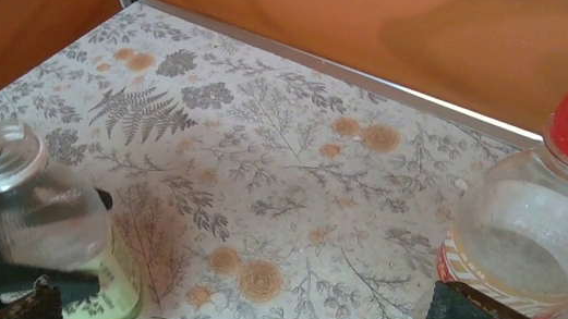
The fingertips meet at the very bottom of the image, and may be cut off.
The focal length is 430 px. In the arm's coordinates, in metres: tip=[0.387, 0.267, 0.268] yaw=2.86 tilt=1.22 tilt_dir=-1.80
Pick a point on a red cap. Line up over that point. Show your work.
Red cap: pixel (567, 131)
Spot straight below the gripper: below the picture
Gap right in the picture ≈ 0.108 m
Gap up in the picture ≈ 0.063 m
Picture right, in the arm's axes = (cos(yaw), sin(yaw)) = (cos(2.86), sin(2.86)) = (-0.961, 0.278)
Picture up, in the arm's axes = (-sin(yaw), cos(yaw)) = (-0.278, -0.961)
Move = gap right × picture right + gap up × picture up = 0.108 × (-0.961, 0.278) + 0.063 × (-0.278, -0.961) = (-0.121, -0.031) m
Target = tip + move = (0.387, 0.267) + (-0.121, -0.031) = (0.266, 0.236) m
Distance to move = √((-0.121)² + (-0.031)²) = 0.125 m
Lined up before the move (within 0.02 m)? 0.125 ≥ 0.02, so no
